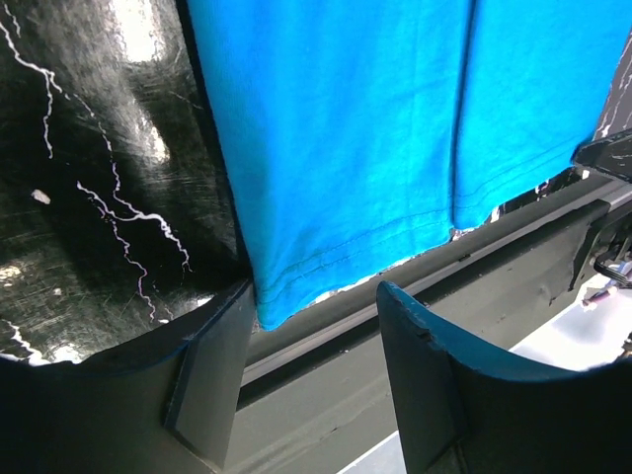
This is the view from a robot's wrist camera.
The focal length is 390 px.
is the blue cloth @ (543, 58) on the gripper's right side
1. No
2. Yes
2
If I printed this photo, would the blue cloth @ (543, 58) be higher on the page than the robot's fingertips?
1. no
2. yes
2
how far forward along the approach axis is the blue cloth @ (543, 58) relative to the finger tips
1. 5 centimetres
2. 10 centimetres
2
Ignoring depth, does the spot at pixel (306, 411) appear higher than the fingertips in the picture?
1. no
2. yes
1
